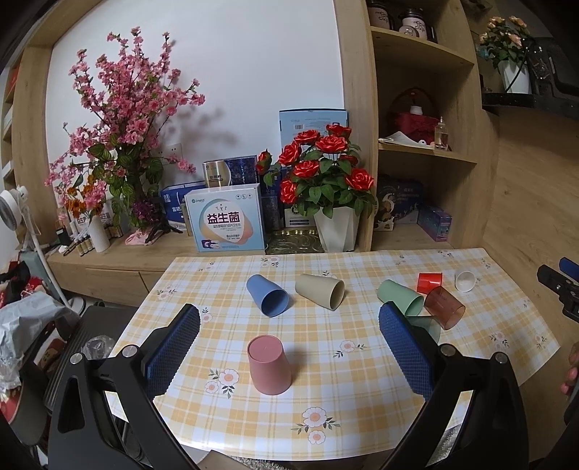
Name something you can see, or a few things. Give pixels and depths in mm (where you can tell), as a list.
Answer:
- checked table (362, 409): 273 mm
- blue cup (268, 295)
- pink cup (269, 363): 276 mm

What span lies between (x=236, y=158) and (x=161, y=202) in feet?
1.513

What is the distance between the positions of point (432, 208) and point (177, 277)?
1.018 meters

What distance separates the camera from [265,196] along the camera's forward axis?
862 mm

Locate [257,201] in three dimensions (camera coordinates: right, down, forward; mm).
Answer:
(-101, -128, 732)

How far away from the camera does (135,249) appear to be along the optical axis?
0.889m

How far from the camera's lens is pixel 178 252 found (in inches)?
33.04

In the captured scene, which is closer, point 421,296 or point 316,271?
point 421,296

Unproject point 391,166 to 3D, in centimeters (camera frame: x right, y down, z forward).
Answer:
(46.7, -33.4, 89.4)

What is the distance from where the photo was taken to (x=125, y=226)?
1.047 meters

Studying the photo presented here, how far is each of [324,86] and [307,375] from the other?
996 millimetres

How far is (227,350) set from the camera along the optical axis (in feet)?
1.316

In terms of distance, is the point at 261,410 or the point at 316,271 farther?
the point at 316,271

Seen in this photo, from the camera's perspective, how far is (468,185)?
60.0 cm

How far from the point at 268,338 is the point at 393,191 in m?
0.757

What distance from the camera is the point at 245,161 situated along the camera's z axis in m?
0.775

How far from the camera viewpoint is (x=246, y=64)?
73.1cm

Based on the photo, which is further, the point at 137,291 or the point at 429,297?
the point at 137,291
